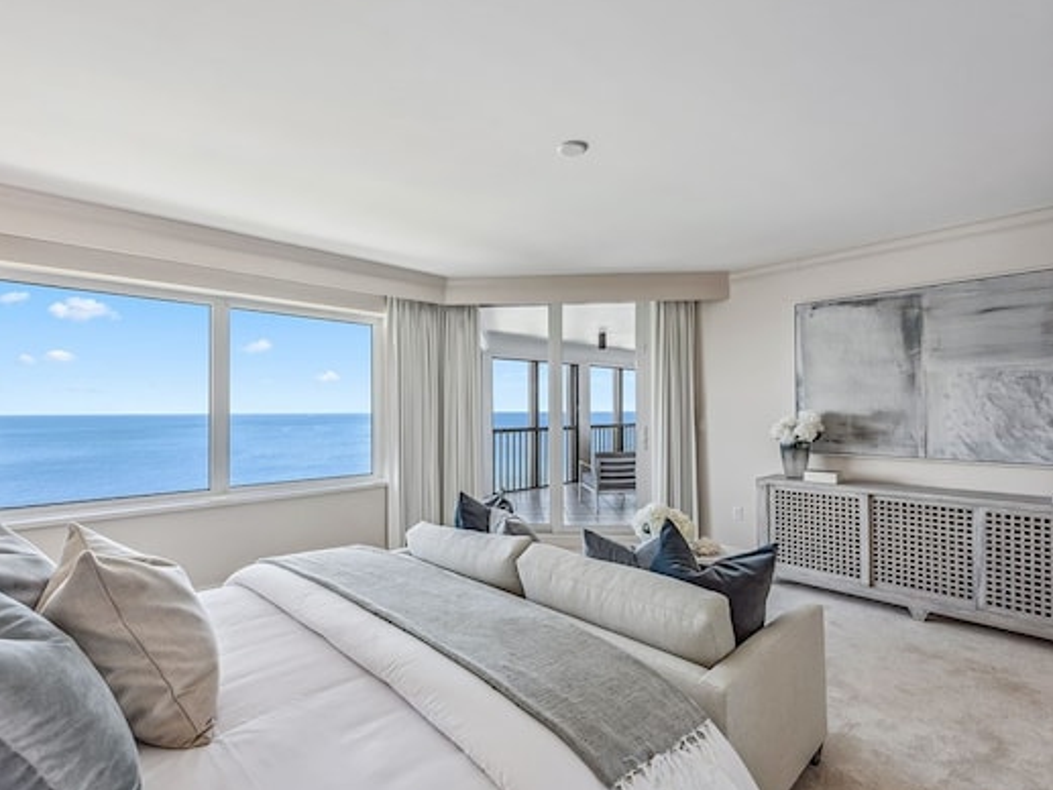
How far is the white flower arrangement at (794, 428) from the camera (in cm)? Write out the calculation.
Endpoints: (770, 430), (824, 427)
Physical span ≈ 37.7 cm
Apparent span = √((824 - 770)² + (430 - 427)²) = 54 px
Focal length ≈ 560 px
Distance from the camera = focal length × physical span / apparent span = 560 × 37.7 / 54 = 391.0 cm
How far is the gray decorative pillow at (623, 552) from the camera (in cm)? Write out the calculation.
Endpoints: (583, 544), (654, 555)
Physical span ≈ 25.3 cm
Apparent span = √((654 - 583)² + (555 - 544)²) = 72 px
Distance from the camera = focal length × physical span / apparent span = 560 × 25.3 / 72 = 196.8 cm
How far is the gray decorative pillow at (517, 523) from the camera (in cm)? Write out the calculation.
Endpoints: (489, 527), (537, 534)
Physical span ≈ 20.2 cm
Apparent span = √((537 - 489)² + (534 - 527)²) = 49 px
Distance from the camera = focal length × physical span / apparent span = 560 × 20.2 / 49 = 230.9 cm
